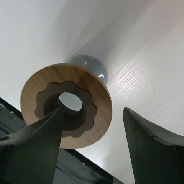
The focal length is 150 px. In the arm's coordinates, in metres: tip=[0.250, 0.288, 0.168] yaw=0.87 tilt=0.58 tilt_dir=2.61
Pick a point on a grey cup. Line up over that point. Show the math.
Grey cup: pixel (89, 65)
Spot straight below the gripper: (93, 107)
Error right in the picture: about -0.023 m
Error up in the picture: about 0.025 m
Picture right, in the arm's axes = (cos(yaw), sin(yaw)) = (cos(0.87), sin(0.87)) = (0.645, 0.764)
Picture up, in the arm's axes = (-sin(yaw), cos(yaw)) = (-0.764, 0.645)
Move = error right * picture right + error up * picture up = -0.023 * (0.645, 0.764) + 0.025 * (-0.764, 0.645) = (-0.034, -0.001) m
New position = tip + move = (0.250, 0.288) + (-0.034, -0.001) = (0.216, 0.287) m
Length of the move = sqrt((-0.034)^2 + (-0.001)^2) = 0.034 m
Lined up before the move (within 0.02 m)? 0.034 >= 0.02, so no
